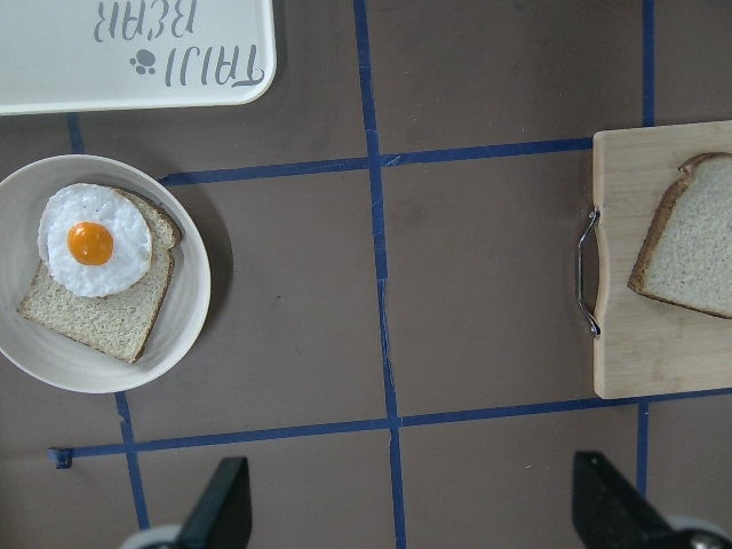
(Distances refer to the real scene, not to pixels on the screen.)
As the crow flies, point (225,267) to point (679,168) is 0.394 m.
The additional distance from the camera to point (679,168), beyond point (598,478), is 0.316 m.
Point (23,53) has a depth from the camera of 0.422 m.
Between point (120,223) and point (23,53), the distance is 0.156 m.
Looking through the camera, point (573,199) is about 0.462 m away.
